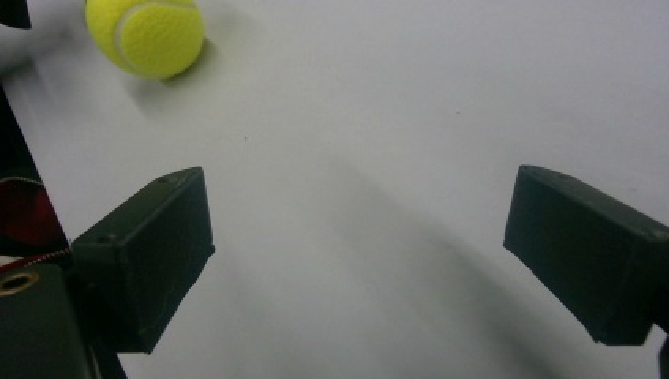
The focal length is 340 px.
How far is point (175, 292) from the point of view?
0.257 feet

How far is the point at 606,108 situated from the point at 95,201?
0.883 ft

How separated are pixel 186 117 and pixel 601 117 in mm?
218

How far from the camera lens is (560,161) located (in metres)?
0.137

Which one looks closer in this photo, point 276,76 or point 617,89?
point 617,89

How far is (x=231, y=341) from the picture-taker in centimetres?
14.3

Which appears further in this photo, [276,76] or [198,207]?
[276,76]

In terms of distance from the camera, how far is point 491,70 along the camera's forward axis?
0.166 meters

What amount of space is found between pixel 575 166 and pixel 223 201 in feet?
0.522

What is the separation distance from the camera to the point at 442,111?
0.164 meters

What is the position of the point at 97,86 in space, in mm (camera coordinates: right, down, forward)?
(-185, -80, 266)

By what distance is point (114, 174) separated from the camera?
0.699 ft

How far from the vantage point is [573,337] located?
11.0cm

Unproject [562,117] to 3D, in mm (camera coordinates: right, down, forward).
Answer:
(97, -30, 145)

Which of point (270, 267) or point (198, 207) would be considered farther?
point (270, 267)

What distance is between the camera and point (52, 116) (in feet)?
0.869
